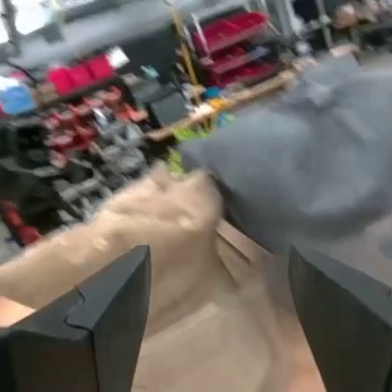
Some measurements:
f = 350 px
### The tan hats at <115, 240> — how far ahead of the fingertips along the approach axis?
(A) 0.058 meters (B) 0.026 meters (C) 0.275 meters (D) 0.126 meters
D

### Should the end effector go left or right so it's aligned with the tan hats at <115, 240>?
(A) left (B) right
A

